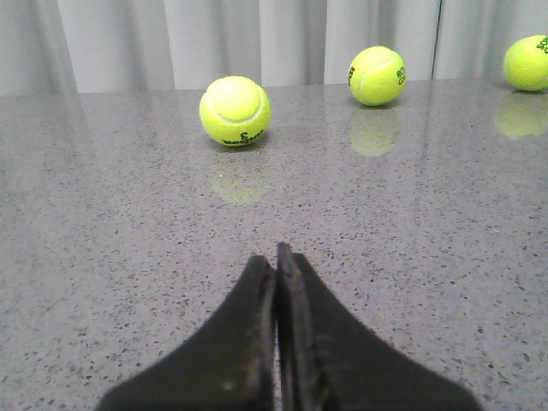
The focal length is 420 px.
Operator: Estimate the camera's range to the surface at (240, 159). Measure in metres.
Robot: 0.386 metres
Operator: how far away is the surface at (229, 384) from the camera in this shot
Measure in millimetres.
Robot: 61 millimetres
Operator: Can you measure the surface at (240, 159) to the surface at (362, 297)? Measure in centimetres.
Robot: 20.5 centimetres
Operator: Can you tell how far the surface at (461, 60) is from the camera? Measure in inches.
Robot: 24.1 inches
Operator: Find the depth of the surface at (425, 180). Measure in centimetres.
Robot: 32.8 centimetres
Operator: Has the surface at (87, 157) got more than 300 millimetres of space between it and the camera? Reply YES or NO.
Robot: YES
